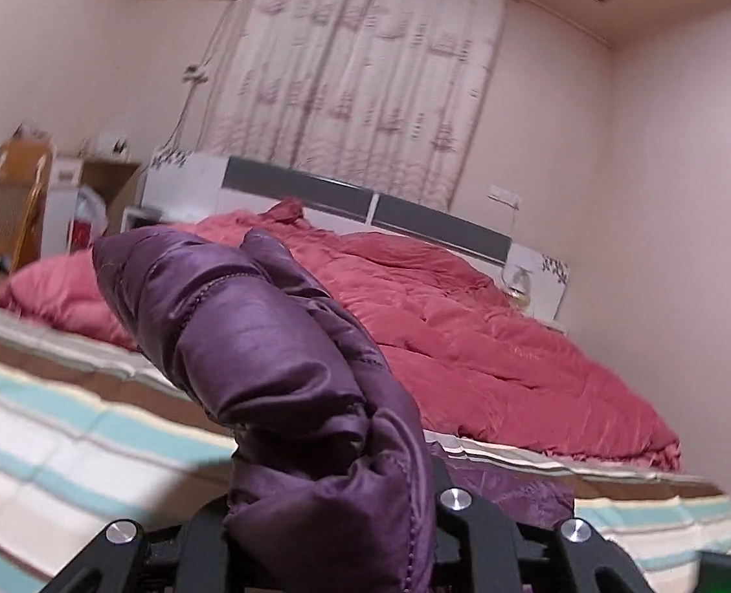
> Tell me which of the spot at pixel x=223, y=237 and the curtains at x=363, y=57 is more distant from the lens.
curtains at x=363, y=57
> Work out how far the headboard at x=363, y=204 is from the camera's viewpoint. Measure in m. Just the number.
2.41
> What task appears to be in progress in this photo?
The gripper appears to be handling a purple padded item, possibly a garment being folded, on the bed.
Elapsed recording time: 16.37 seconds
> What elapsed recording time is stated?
16.37 seconds
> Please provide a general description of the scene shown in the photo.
The photo shows a bedroom with a bed covered by a striped sheet and a rumpled red quilt, with a white and grey headboard behind it. In the foreground, a purple padded item is held up by a black gripper. Patterned curtains hang against the wall at the back, and some furniture stands at the left.
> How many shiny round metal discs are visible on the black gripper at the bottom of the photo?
Three discs
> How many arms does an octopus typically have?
Eight arms
